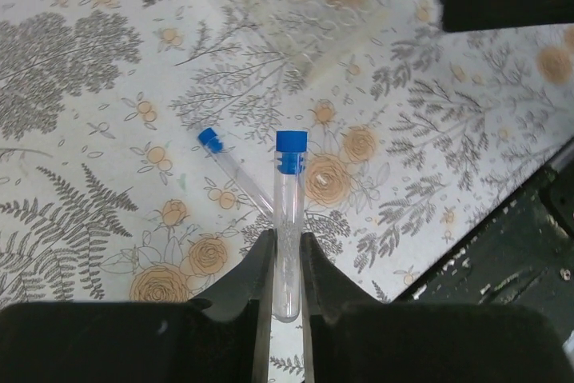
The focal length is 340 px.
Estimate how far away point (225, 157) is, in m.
0.26
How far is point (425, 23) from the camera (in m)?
0.31
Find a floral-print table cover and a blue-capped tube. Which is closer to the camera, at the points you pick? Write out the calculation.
Floral-print table cover: pixel (102, 217), depth ≈ 23.7 cm
Blue-capped tube: pixel (291, 139), depth ≈ 13.6 cm
Depths: 13.6 < 23.7
Answer: blue-capped tube
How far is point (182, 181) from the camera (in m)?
0.25
